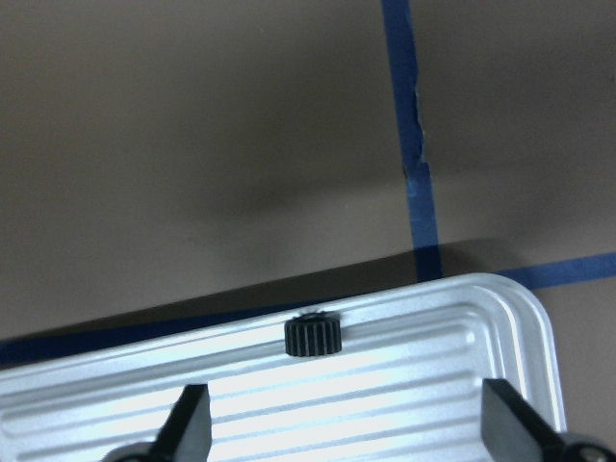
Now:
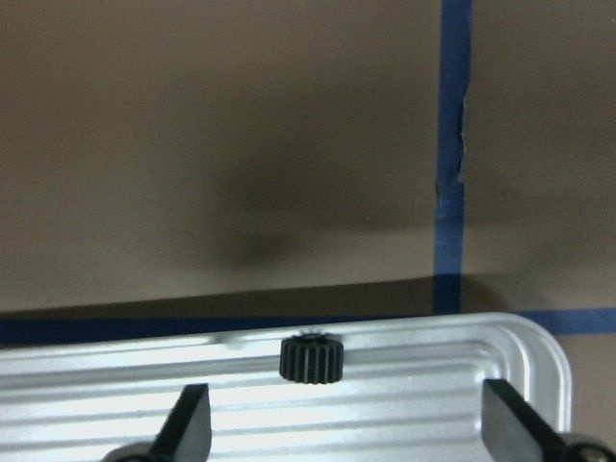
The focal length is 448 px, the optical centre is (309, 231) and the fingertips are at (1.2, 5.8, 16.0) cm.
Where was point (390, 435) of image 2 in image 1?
[396, 400]
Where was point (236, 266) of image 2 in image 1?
[238, 263]
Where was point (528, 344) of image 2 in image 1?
[510, 299]
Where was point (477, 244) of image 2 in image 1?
[449, 216]
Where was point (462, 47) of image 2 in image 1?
[406, 44]
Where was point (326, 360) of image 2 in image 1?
[323, 334]
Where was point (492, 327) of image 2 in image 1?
[474, 288]
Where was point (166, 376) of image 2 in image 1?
[190, 369]
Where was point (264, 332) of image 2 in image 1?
[268, 317]
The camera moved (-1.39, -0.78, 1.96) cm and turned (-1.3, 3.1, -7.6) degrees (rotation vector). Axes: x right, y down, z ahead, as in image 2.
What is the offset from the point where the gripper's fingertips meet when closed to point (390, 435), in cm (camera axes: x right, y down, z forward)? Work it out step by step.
Same point in image 1: (396, 400)
Lens distortion: small
Corrected for the turn = (396, 400) rotated by (1.3, -3.1, 7.6) degrees = (349, 396)
Shift in x = 349 − 390 = -41 px
Pixels from centre = 349 − 309 = 40 px
Depth = (focal length × move right − pixels from centre × move ahead) ÷ shift = (448 × (-1.39) − 40 × 1.96) ÷ (-41) = (-622.72 − 78.4) ÷ (-41) = -701.12 ÷ (-41) = 17.1 cm
Right of the camera = (x − centre x) × depth ÷ focal length = (390 − 309) × 17.1 ÷ 448 = 3.1 cm
Down from the camera = (y − centre y) × depth ÷ focal length = (435 − 231) × 17.1 ÷ 448 = 7.8 cm
Offset = (right, down, depth) − fingertips = (3.1, 7.8, 17.1) − (1.2, 5.8, 16.0) = (1.9, 2.0, 1.1) cm
Would closing now pinch that exact spot? no
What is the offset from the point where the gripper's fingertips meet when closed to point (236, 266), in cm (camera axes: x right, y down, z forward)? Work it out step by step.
Same point in image 1: (238, 263)
Lens distortion: small
Corrected for the turn = (238, 263) rotated by (1.3, -3.1, 7.6) degrees = (210, 242)
Shift in x = 210 − 236 = -26 px
Pixels from centre = 210 − 309 = -99 px
Depth = (focal length × move right − pixels from centre × move ahead) ÷ shift = (448 × (-1.39) − (-99) × 1.96) ÷ (-26) = (-622.72 − (-194.04)) ÷ (-26) = -428.68 ÷ (-26) = 16.5 cm
Right of the camera = (x − centre x) × depth ÷ focal length = (236 − 309) × 16.5 ÷ 448 = -2.7 cm
Down from the camera = (y − centre y) × depth ÷ focal length = (266 − 231) × 16.5 ÷ 448 = 1.3 cm
Offset = (right, down, depth) − fingertips = (-2.7, 1.3, 16.5) − (1.2, 5.8, 16.0) = (-3.9, -4.5, 0.5) cm
Would closing now pinch that exact spot? no
